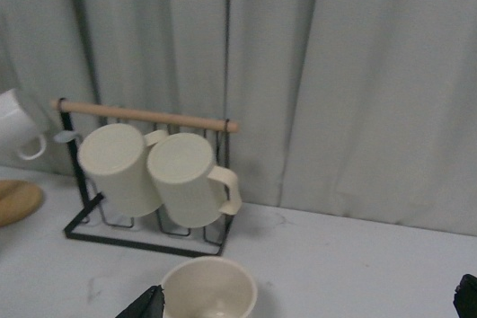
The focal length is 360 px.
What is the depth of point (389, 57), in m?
0.422
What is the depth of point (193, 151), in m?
0.402
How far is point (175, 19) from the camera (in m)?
0.423
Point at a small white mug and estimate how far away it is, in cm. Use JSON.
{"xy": [113, 154], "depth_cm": 39.8}
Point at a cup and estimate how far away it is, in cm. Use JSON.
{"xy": [210, 293], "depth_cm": 41.3}
